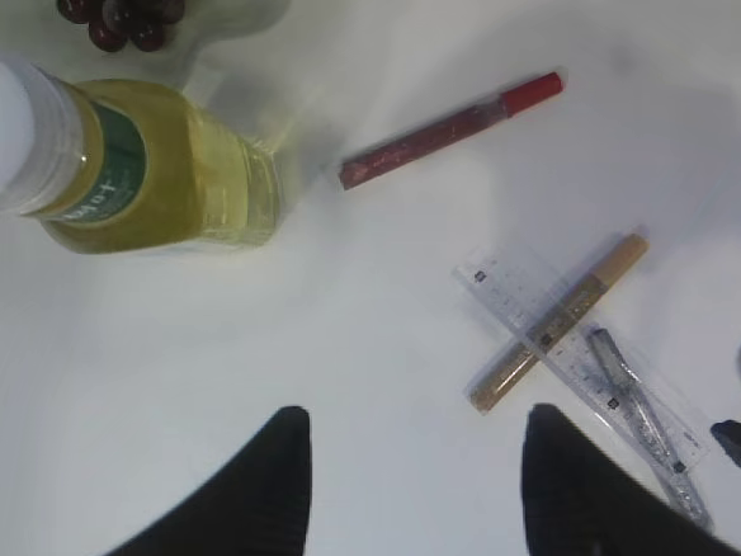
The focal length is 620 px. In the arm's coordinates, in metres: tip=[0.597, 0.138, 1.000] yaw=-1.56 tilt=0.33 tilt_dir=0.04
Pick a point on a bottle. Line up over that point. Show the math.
Bottle: at (122, 168)
Going straight down, the gripper lands at: (416, 323)
Gap right in the picture ≈ -0.090 m
Gap up in the picture ≈ 0.063 m
Picture right, in the arm's axes = (cos(yaw), sin(yaw)) = (cos(-1.56), sin(-1.56)) = (0.011, -1.000)
Picture up, in the arm's axes = (-sin(yaw), cos(yaw)) = (1.000, 0.011)
Move = gap right × picture right + gap up × picture up = -0.090 × (0.011, -1.000) + 0.063 × (1.000, 0.011) = (0.062, 0.091) m
Target = tip + move = (0.597, 0.138) + (0.062, 0.091) = (0.659, 0.229) m
Length of the move = √(0.062² + 0.091²) = 0.110 m
Lined up before the move (within 0.02 m)? 0.110 ≥ 0.02, so no
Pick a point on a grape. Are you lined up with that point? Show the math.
Grape: at (105, 38)
Going straight down, the gripper lands at: (416, 323)
Gap right in the picture ≈ -0.160 m
Gap up in the picture ≈ 0.147 m
Picture right, in the arm's axes = (cos(yaw), sin(yaw)) = (cos(-1.56), sin(-1.56)) = (0.011, -1.000)
Picture up, in the arm's axes = (-sin(yaw), cos(yaw)) = (1.000, 0.011)
Move = gap right × picture right + gap up × picture up = -0.160 × (0.011, -1.000) + 0.147 × (1.000, 0.011) = (0.145, 0.162) m
Target = tip + move = (0.597, 0.138) + (0.145, 0.162) = (0.742, 0.300) m
Length of the move = √(0.145² + 0.162²) = 0.217 m
Lined up (within 0.02 m)? 0.217 ≥ 0.02, so no
